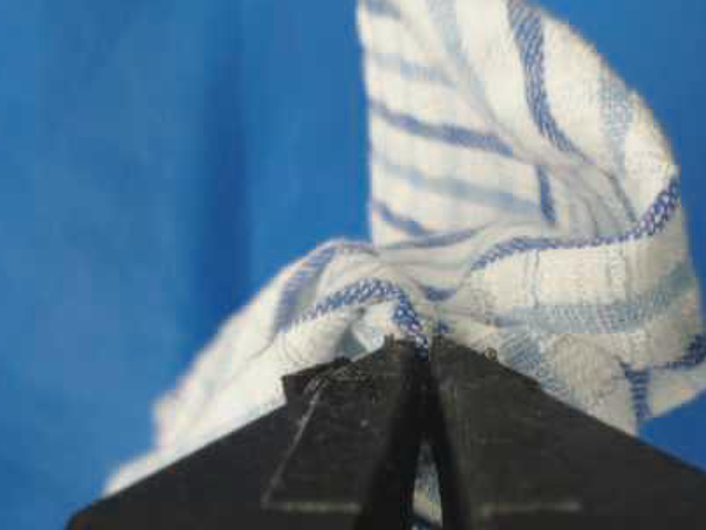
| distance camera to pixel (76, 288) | 418 mm |
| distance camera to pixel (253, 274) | 413 mm |
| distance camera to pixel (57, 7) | 456 mm |
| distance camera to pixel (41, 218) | 428 mm |
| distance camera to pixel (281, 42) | 441 mm |
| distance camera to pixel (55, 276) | 420 mm |
